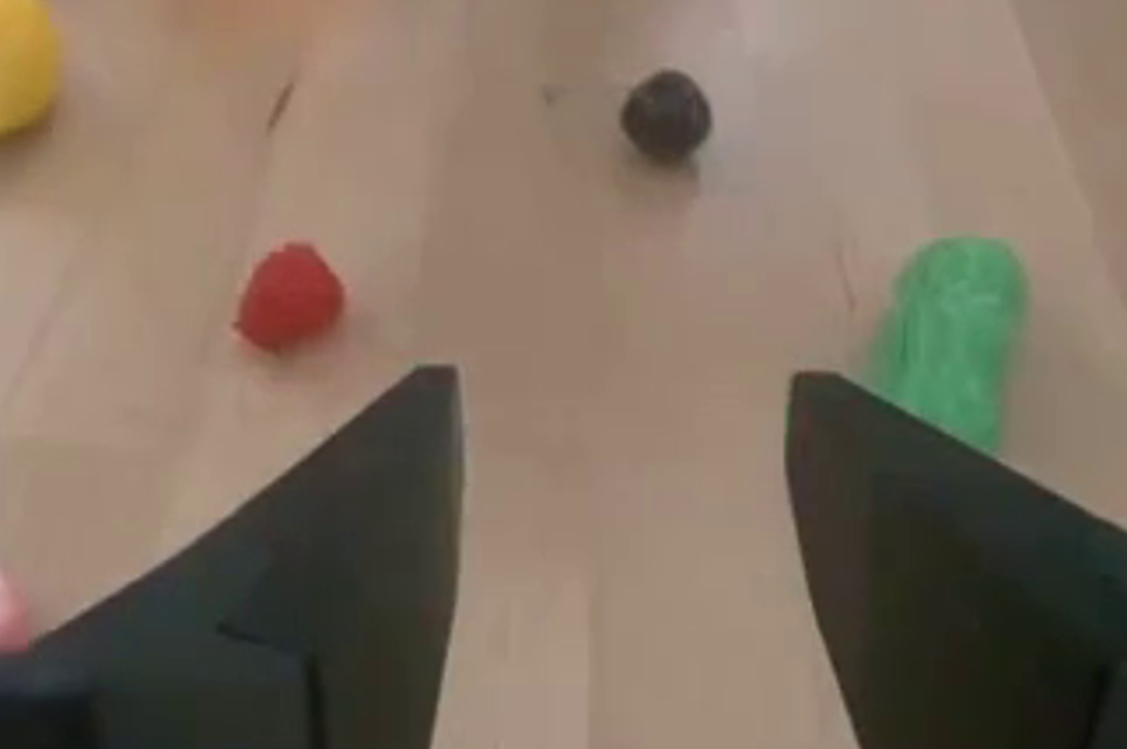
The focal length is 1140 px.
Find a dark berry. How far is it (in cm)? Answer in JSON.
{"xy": [666, 110], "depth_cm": 32.6}
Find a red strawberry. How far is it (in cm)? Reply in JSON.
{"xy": [295, 292], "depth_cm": 27.9}
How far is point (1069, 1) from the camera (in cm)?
39.8
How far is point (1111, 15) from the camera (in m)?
0.39
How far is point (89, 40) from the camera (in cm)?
36.9
